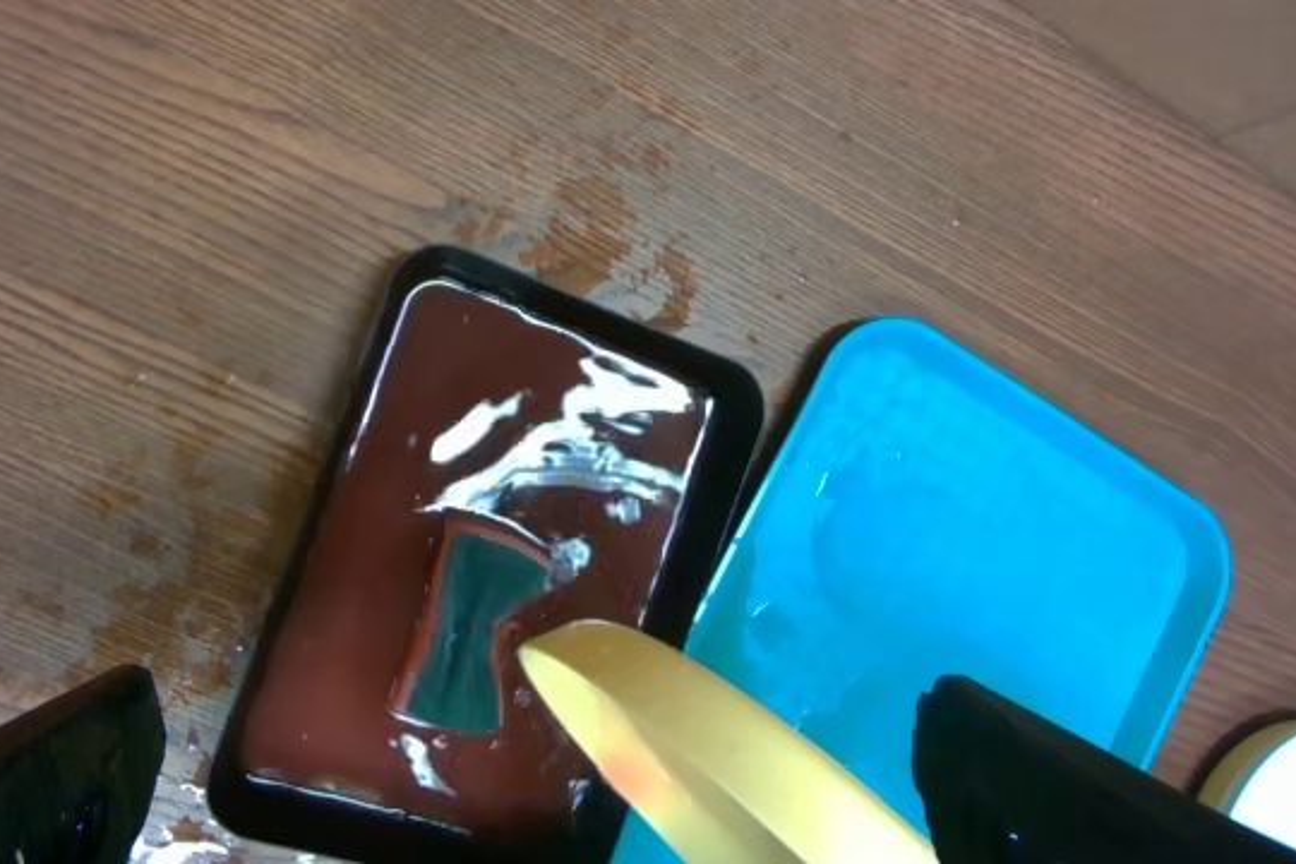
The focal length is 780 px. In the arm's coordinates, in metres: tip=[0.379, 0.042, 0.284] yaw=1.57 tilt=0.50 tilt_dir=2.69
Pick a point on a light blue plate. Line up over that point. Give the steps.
Light blue plate: at (966, 543)
Where the gripper would land: (405, 496)
Offset right in the picture ~ 0.314 m
Offset up in the picture ~ -0.031 m
Picture right, in the arm's axes = (cos(yaw), sin(yaw)) = (cos(1.57), sin(1.57)) = (0.001, 1.000)
Picture up, in the arm's axes = (-sin(yaw), cos(yaw)) = (-1.000, 0.001)
Move = offset right * picture right + offset up * picture up = 0.314 * (0.001, 1.000) + (-0.031) * (-1.000, 0.001) = (0.031, 0.314) m
Goal = tip + move = (0.379, 0.042) + (0.031, 0.314) = (0.410, 0.356) m
Distance to move = sqrt(0.031**2 + 0.314**2) = 0.316 m
Lined up before the move (within 0.02 m)? 0.316 >= 0.02, so no
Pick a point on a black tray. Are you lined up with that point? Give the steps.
Black tray: at (267, 812)
Where the gripper would land: (405, 496)
Offset right in the picture ~ -0.063 m
Offset up in the picture ~ -0.146 m
Picture right, in the arm's axes = (cos(yaw), sin(yaw)) = (cos(1.57), sin(1.57)) = (0.001, 1.000)
Picture up, in the arm's axes = (-sin(yaw), cos(yaw)) = (-1.000, 0.001)
Move = offset right * picture right + offset up * picture up = -0.063 * (0.001, 1.000) + (-0.146) * (-1.000, 0.001) = (0.146, -0.063) m
Goal = tip + move = (0.379, 0.042) + (0.146, -0.063) = (0.525, -0.021) m
Distance to move = sqrt(0.146**2 + (-0.063)**2) = 0.159 m
Lined up (within 0.02 m)? 0.159 >= 0.02, so no
